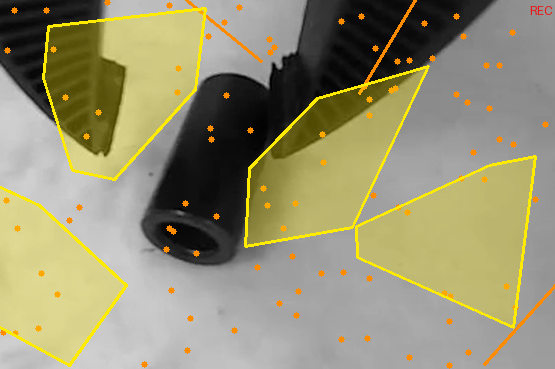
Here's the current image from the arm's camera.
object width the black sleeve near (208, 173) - 0.8 inches
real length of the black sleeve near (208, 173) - 1.6 inches
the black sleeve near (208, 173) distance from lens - 4.9 inches
